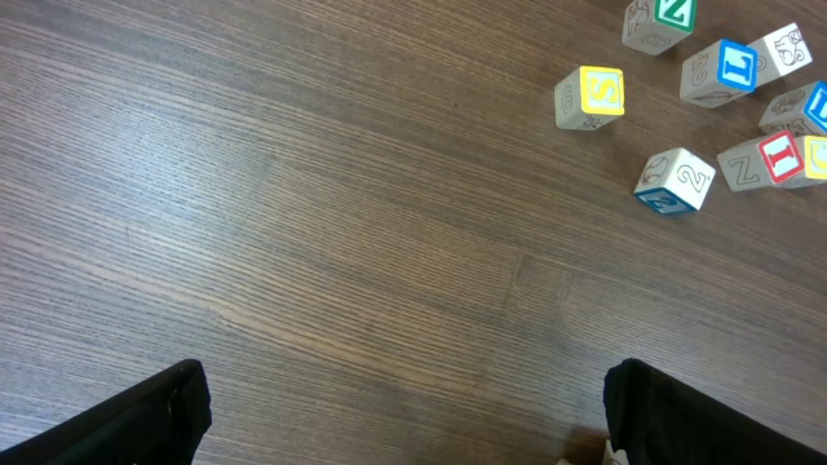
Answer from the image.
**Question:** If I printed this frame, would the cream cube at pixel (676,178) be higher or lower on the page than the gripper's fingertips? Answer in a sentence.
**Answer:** The cream cube at pixel (676,178) is higher in the frame.

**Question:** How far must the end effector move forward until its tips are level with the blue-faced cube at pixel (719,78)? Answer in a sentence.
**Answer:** Along where the gripper points, the separation between its tips and the blue-faced cube at pixel (719,78) is 21.9cm.

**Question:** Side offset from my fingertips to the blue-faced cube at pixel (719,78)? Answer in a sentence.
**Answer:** With respect to the gripper tips, the lateral displacement of the blue-faced cube at pixel (719,78) is 19.9cm right.

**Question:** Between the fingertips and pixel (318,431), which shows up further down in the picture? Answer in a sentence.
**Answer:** In the picture, pixel (318,431) appears further down.

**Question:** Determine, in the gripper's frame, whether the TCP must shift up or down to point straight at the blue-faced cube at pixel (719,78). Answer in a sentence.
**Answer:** In the end effector's frame, pointing straight at the blue-faced cube at pixel (719,78) requires the gripper to move up.

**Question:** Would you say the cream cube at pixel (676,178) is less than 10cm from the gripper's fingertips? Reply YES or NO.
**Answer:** NO

